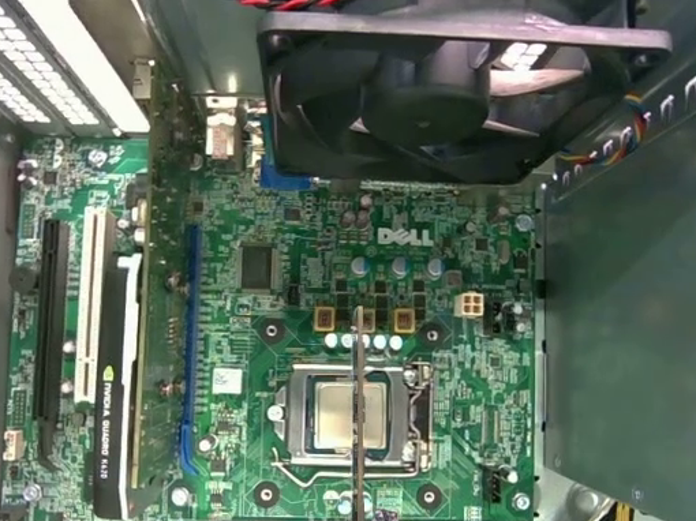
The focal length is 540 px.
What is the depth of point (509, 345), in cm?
25.6
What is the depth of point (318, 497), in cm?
24.8
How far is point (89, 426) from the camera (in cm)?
24.5
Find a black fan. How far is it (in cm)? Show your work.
Position in the image: (430, 94)
Edge pixels: (269, 104), (628, 86)
Size in the image = √((628 - 269)² + (104 - 86)²) = 359 px
Physical size ≈ 9.4 cm
Distance from the camera = focal length · physical size / size in the image = 540 · 9.4 / 359 = 14.1 cm
